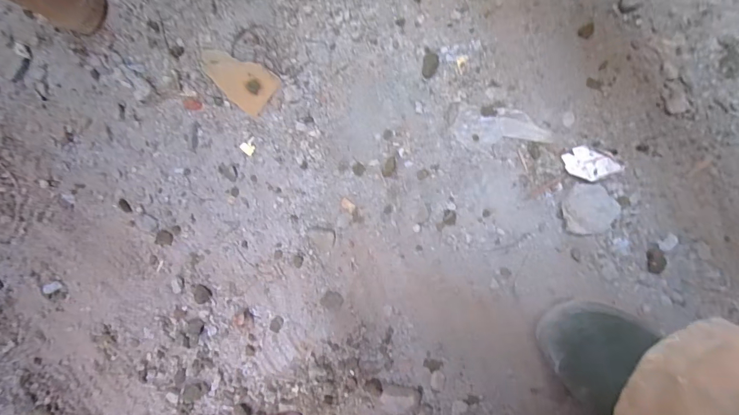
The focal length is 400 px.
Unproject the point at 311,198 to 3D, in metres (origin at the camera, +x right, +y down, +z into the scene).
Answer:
(-0.073, -0.011, 0.504)

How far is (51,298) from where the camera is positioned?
545 millimetres

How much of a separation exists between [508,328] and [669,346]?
36.9 cm

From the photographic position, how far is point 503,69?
0.458m

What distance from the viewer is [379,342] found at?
19.94 inches

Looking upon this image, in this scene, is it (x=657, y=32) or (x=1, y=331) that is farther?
(x=1, y=331)

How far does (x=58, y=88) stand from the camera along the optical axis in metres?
0.515

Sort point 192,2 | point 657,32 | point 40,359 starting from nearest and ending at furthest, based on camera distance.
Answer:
point 657,32
point 192,2
point 40,359

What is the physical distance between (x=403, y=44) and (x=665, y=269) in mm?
385

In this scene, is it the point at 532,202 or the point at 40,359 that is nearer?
the point at 532,202

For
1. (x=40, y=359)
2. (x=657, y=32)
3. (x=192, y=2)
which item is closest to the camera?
(x=657, y=32)

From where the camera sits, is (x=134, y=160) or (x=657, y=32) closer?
(x=657, y=32)

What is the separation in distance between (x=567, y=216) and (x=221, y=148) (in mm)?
423

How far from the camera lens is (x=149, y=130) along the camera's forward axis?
20.36 inches

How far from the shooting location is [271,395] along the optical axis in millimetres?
532

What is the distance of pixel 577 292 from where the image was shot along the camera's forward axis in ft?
1.508

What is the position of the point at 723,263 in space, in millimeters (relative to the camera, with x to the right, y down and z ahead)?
(377, 59, 428)

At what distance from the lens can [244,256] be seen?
20.63 inches

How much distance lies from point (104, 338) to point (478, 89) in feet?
1.914

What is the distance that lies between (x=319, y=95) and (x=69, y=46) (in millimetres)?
322

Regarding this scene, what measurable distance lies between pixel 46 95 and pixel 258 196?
29.8 centimetres

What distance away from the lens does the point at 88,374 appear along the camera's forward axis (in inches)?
22.29

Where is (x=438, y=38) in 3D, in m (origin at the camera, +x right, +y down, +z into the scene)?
(0.080, -0.198, 0.470)
